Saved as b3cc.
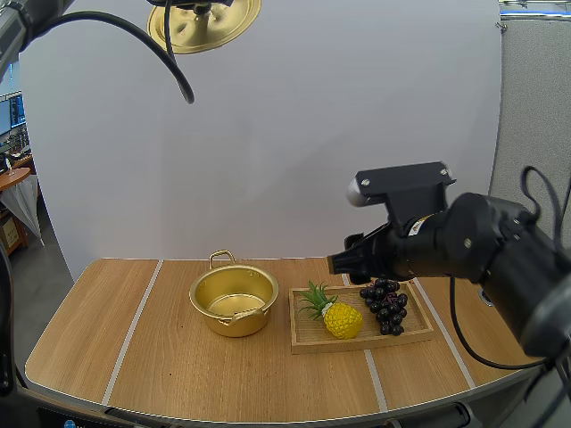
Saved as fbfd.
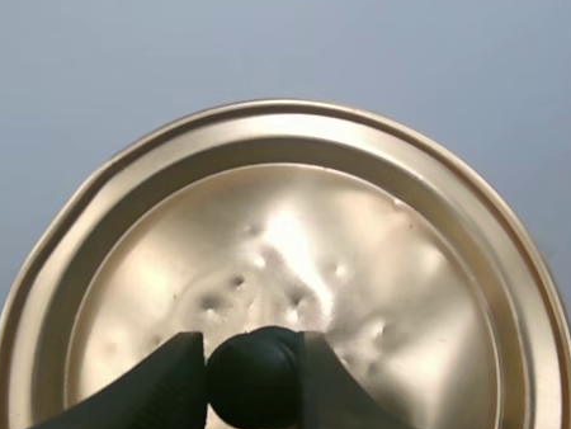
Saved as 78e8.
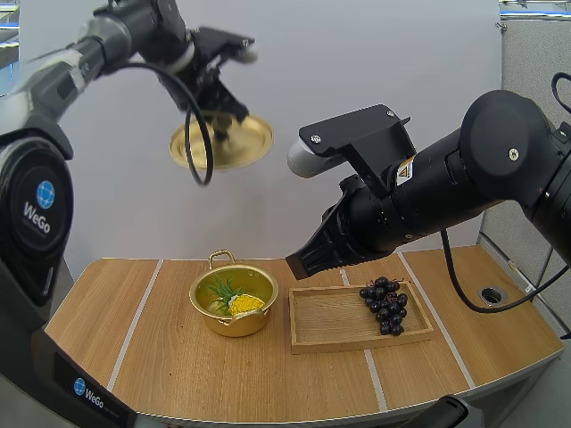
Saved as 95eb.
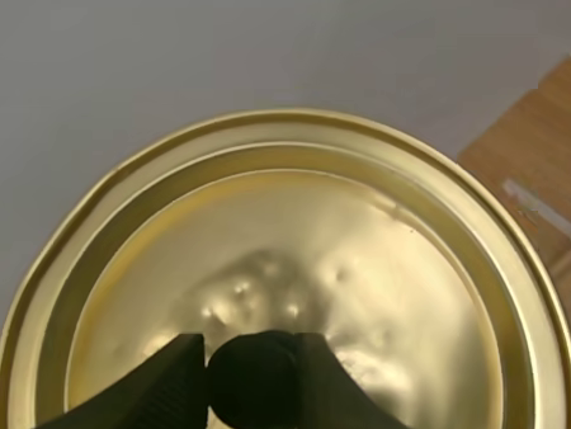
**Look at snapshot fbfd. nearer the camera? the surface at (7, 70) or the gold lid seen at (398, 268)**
gold lid seen at (398, 268)

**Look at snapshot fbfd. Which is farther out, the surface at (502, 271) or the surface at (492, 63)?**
surface at (492, 63)

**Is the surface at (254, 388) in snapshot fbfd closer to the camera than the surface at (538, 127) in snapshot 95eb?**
Yes

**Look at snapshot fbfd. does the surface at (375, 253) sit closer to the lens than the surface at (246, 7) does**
Yes

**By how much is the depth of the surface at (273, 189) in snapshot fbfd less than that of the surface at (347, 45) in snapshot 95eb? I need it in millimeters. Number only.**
157

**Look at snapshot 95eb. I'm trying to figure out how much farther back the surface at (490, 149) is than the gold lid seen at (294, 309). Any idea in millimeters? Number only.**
352

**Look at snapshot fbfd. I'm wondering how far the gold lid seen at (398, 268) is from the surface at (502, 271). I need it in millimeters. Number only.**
29

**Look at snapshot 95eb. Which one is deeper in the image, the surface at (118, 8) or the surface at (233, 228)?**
surface at (118, 8)

